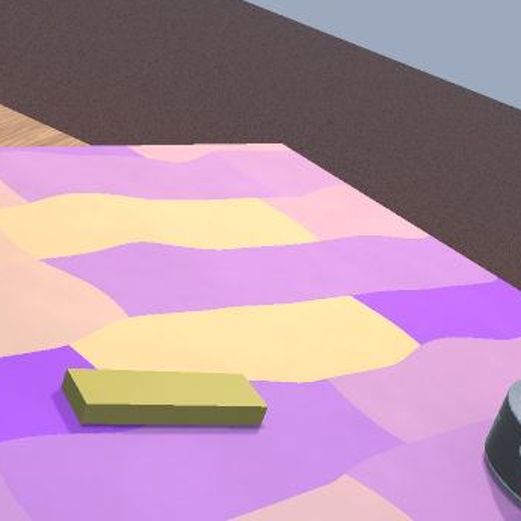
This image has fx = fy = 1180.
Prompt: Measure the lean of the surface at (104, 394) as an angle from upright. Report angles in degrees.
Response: 90

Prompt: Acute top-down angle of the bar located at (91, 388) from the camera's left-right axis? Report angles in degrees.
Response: 28

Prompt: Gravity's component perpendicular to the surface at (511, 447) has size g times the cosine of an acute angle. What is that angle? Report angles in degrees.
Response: 90

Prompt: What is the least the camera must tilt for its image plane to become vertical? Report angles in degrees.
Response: 22

